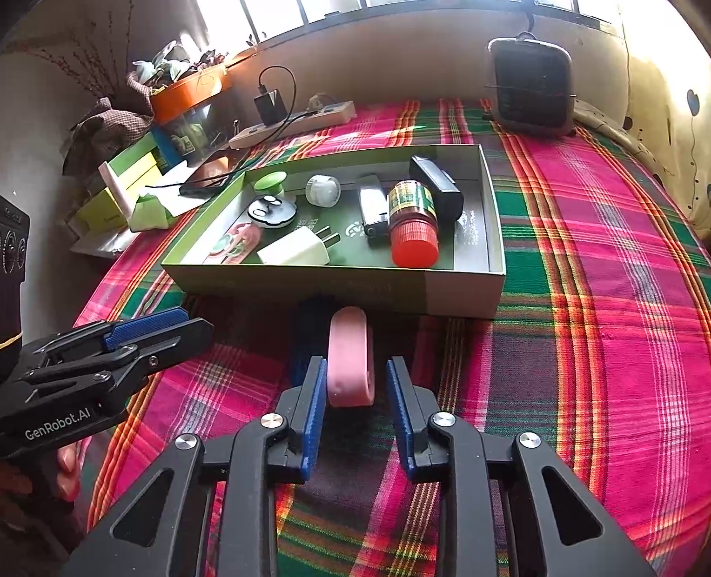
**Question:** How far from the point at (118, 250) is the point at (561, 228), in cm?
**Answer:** 62.2 cm.

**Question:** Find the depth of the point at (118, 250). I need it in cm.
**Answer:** 38.6 cm.

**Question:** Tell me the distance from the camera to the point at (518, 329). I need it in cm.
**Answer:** 13.3 cm.

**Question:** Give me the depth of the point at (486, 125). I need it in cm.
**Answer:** 32.1 cm.

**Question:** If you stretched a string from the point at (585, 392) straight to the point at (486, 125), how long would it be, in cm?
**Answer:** 36.1 cm.

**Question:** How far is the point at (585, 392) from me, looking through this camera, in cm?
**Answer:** 9.9 cm.

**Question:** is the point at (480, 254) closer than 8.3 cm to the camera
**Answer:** No.

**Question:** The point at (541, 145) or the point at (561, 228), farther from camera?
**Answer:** The point at (541, 145).

